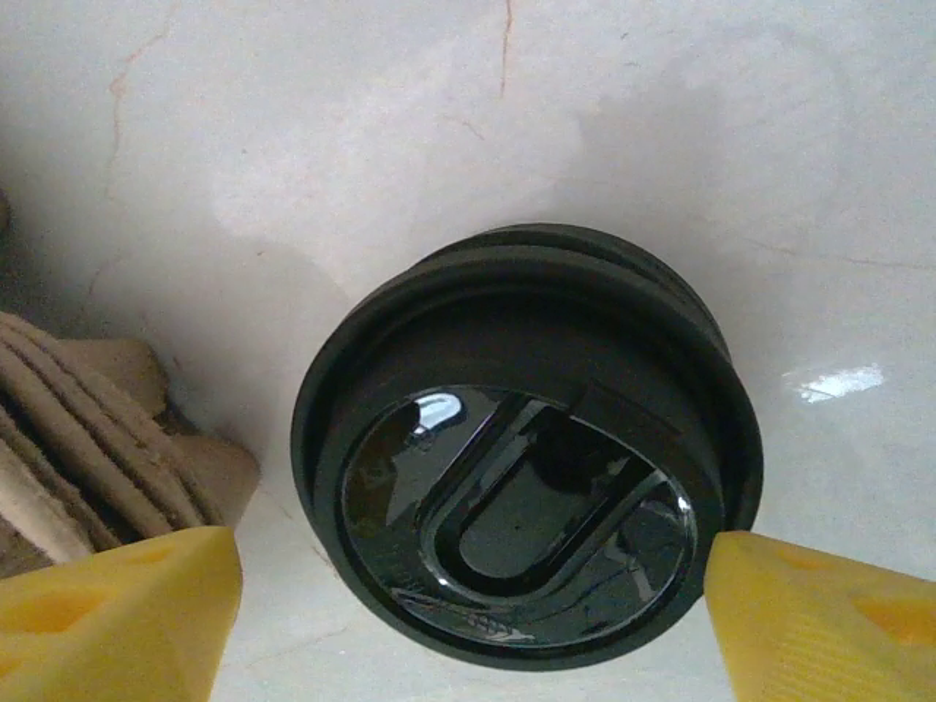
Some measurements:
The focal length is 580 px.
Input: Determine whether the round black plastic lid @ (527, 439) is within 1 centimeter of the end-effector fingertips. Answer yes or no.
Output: no
